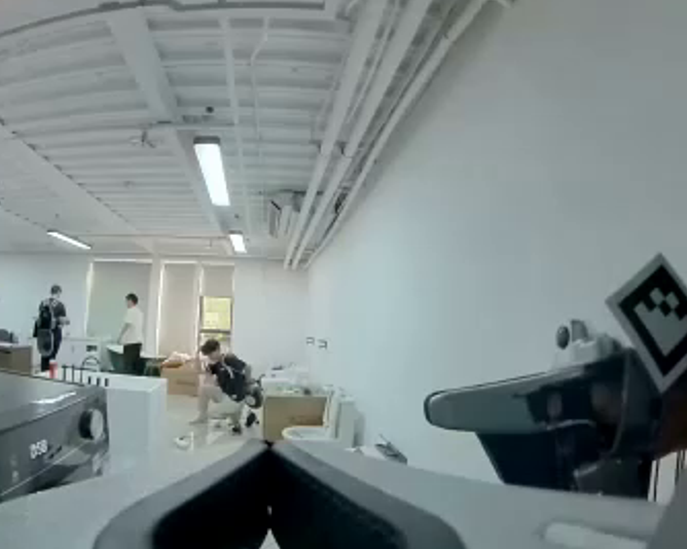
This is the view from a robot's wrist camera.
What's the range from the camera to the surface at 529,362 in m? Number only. 1.02
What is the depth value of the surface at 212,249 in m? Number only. 4.84
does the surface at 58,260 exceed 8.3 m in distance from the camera No.
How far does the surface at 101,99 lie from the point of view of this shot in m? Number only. 1.70
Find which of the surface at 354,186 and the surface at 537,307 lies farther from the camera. surface at 354,186
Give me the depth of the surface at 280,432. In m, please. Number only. 2.61
